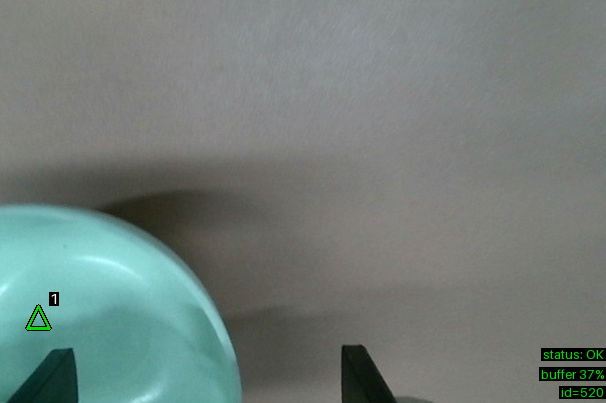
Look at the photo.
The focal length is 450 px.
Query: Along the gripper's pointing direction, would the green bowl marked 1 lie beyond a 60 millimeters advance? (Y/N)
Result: N
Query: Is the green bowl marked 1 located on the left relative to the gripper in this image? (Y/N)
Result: Y
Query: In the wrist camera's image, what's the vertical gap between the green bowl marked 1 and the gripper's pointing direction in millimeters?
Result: Up by 4 millimeters
